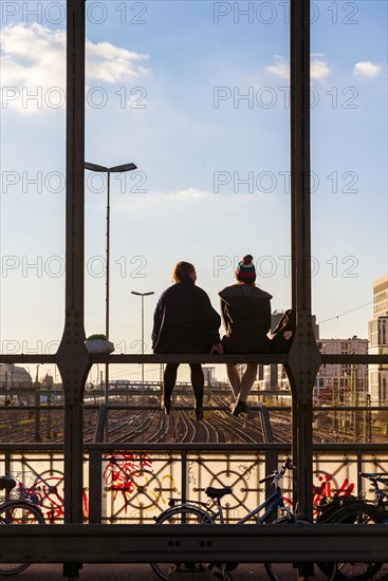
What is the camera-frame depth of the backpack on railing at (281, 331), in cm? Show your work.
Edge pixels: (288, 309), (278, 354)
Real span parallel to the image plane ≈ 35.4 cm
Apparent span = √((288 - 278)² + (354 - 309)²) = 46 px
Focal length ≈ 1060 px
Depth = focal length × real span / apparent span = 1060 × 35.4 / 46 = 815.7 cm
